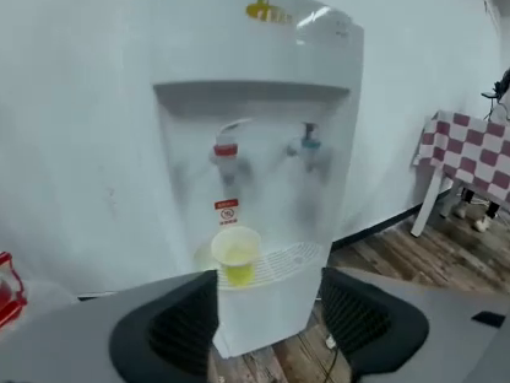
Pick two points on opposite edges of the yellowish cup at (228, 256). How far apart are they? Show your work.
Actual size ≈ 7.1 cm
Opposite edges: (213, 256), (258, 256)
Size in pixels = 258 - 213 = 45 px
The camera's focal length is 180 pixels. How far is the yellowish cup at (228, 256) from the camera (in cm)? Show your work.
Depth = focal length · actual size / size in pixels = 180 · 7.1 / 45 = 28.4 cm
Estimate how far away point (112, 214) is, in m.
0.364
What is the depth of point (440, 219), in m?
1.098
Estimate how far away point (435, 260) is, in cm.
80.4
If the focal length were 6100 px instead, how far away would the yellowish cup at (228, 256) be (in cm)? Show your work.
Depth = focal length · actual size / size in pixels = 6100 · 7.1 / 45 = 962.4 cm
